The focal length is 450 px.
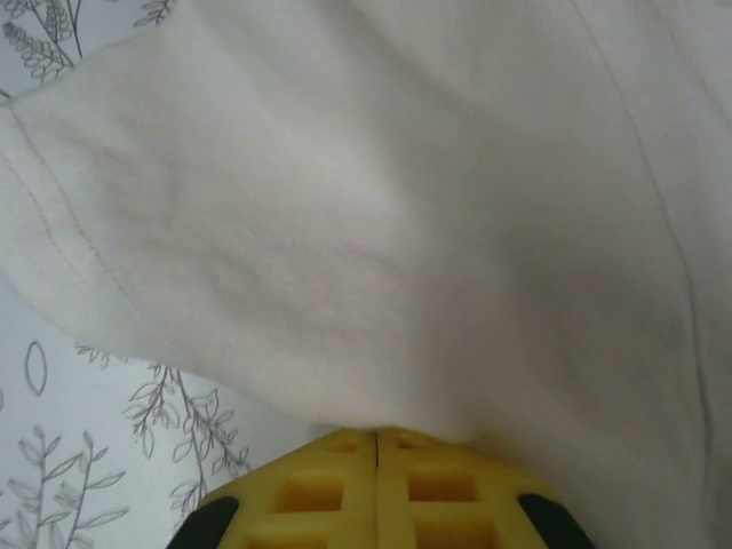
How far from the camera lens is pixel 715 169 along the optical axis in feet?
0.370

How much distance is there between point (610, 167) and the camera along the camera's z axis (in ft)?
0.363

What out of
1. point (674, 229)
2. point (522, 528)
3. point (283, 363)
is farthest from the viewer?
point (674, 229)

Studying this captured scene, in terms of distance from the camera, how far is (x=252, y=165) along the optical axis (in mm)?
102

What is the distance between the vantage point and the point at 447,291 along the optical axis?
0.094 metres

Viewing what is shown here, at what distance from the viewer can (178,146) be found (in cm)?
10.1

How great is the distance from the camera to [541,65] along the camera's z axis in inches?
4.49

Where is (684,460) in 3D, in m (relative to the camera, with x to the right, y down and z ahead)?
(0.063, 0.037, 0.089)

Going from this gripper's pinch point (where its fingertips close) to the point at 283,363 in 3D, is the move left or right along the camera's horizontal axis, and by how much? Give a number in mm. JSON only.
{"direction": "left", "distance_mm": 18}

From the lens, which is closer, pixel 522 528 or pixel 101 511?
pixel 522 528

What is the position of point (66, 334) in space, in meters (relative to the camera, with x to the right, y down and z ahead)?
(-0.066, 0.013, 0.096)

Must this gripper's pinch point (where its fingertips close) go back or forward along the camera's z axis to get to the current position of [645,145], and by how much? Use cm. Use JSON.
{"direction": "forward", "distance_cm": 1.9}

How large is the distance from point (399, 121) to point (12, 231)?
3.48 inches

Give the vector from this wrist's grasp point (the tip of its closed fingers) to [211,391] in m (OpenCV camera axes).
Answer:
(-0.035, -0.010, 0.003)

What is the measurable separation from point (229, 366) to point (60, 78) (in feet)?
0.264

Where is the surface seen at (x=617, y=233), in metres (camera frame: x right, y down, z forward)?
(0.059, -0.010, 0.106)

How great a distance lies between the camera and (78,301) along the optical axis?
0.091 meters

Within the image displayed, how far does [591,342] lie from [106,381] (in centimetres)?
10.4

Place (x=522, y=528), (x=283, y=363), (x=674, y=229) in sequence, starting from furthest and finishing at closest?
(x=674, y=229), (x=283, y=363), (x=522, y=528)

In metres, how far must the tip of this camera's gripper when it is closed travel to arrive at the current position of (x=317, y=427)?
0.013

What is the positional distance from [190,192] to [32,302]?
4.1 cm

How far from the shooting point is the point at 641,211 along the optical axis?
10.9 centimetres

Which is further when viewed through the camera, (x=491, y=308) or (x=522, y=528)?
(x=491, y=308)

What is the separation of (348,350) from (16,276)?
71 mm

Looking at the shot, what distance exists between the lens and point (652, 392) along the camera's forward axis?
9.2cm

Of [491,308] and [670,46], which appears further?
[670,46]
